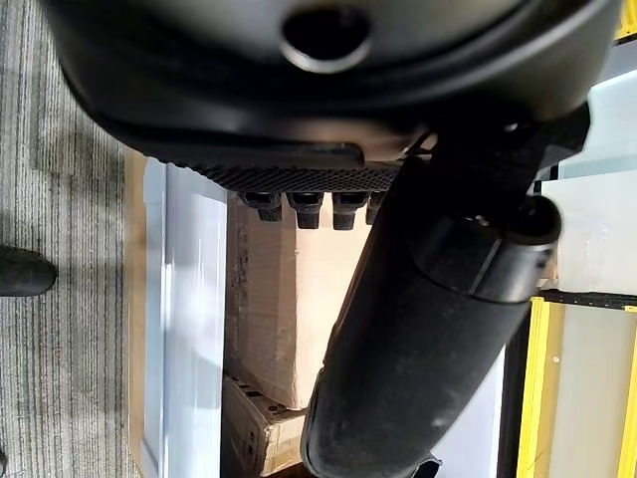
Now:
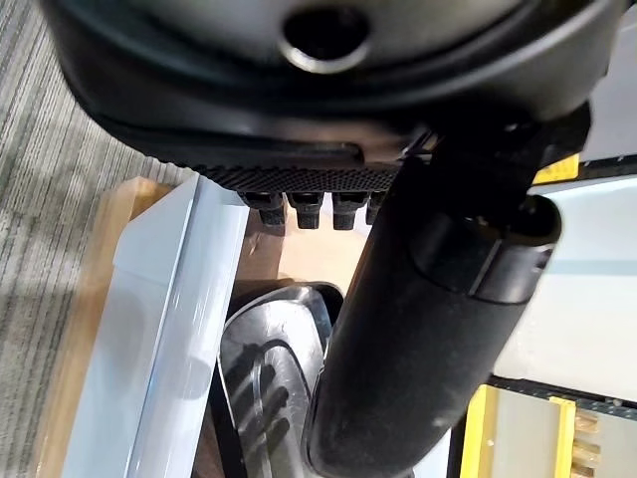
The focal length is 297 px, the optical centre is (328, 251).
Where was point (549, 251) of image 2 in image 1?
on the gripper
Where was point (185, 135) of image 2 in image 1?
on the gripper
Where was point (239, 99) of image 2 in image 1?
on the gripper
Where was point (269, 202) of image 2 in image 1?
on the gripper
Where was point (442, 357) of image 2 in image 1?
on the gripper
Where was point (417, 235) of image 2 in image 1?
on the gripper
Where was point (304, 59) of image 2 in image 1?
moved
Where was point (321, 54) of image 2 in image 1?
on the gripper
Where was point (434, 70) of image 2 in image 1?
on the gripper
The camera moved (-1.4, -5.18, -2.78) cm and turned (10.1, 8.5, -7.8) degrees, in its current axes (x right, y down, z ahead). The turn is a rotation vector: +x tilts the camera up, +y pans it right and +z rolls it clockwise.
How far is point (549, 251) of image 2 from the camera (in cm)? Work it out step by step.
Same point in image 1: it moves with the camera, so can't triangulate
Depth by eye ≈ 5.3 cm
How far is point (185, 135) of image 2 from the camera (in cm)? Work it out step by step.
Same point in image 1: it moves with the camera, so can't triangulate
Depth by eye ≈ 5.7 cm
